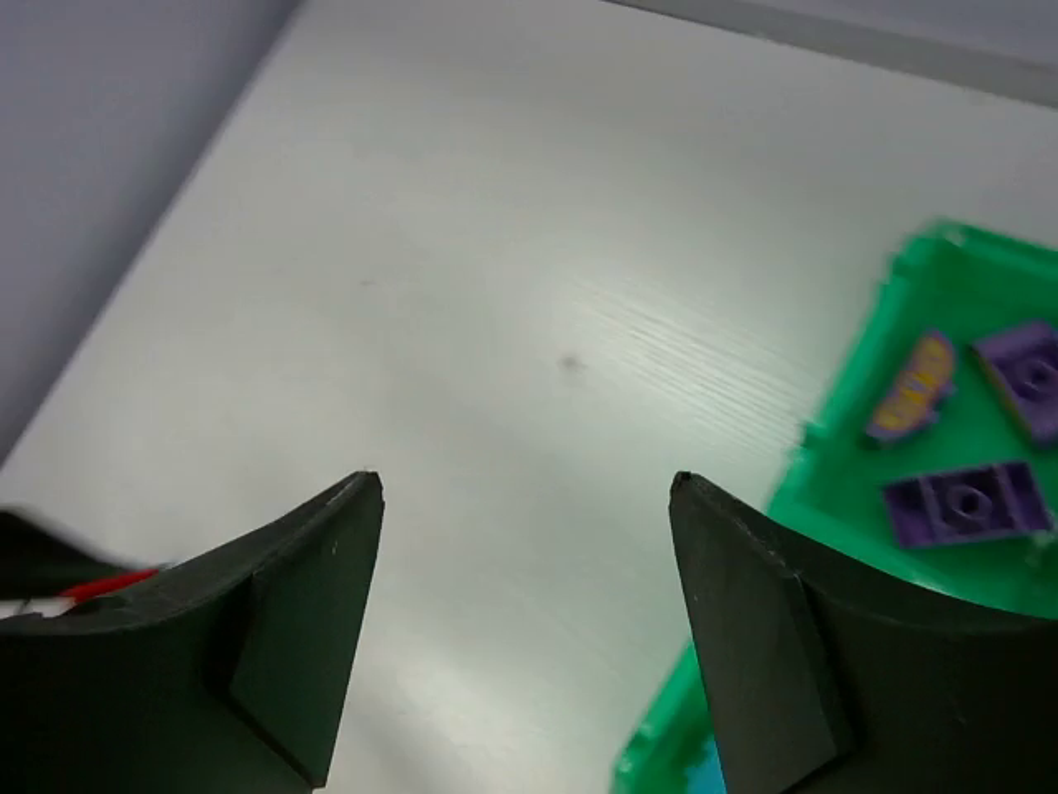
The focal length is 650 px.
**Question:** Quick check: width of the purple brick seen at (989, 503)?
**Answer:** Measured across, the purple brick seen at (989, 503) comes to 3.1 cm.

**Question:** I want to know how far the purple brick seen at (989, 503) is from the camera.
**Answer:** The camera is separated from the purple brick seen at (989, 503) by 27.9 cm.

